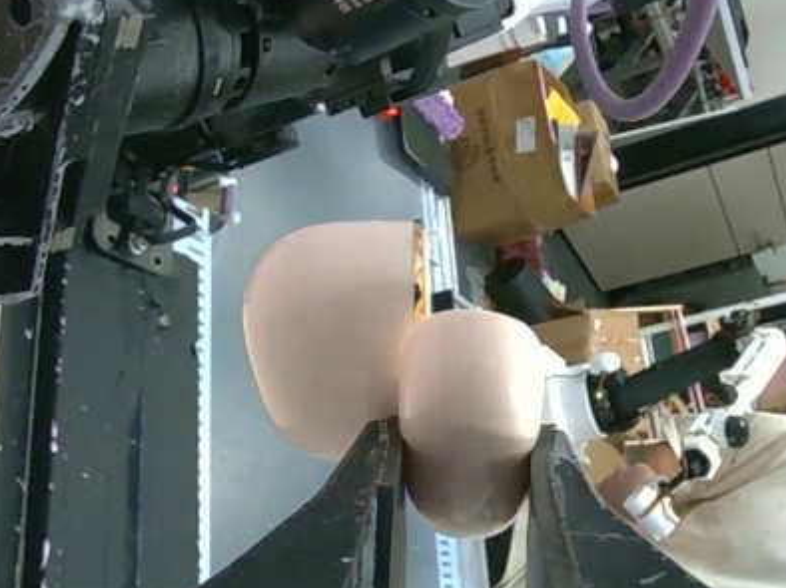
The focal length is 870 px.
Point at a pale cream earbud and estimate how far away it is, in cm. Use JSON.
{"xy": [471, 363], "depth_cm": 12.1}
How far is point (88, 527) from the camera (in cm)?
49.0
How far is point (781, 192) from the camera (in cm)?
459.0
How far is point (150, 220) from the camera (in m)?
0.576
